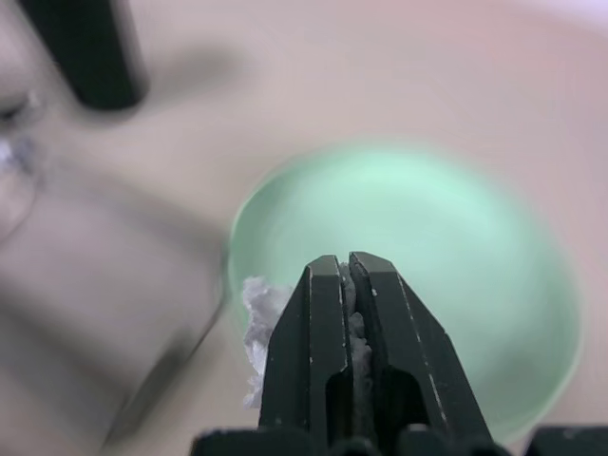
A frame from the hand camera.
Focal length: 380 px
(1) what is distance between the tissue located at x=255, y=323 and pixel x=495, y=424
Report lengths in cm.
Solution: 14.4
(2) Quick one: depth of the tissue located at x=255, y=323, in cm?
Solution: 9.5
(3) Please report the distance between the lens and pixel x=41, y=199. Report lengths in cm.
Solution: 25.2
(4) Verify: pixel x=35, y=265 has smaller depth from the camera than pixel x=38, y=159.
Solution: yep
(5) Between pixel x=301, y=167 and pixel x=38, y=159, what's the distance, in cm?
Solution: 19.8
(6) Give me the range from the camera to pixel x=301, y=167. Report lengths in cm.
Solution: 23.9
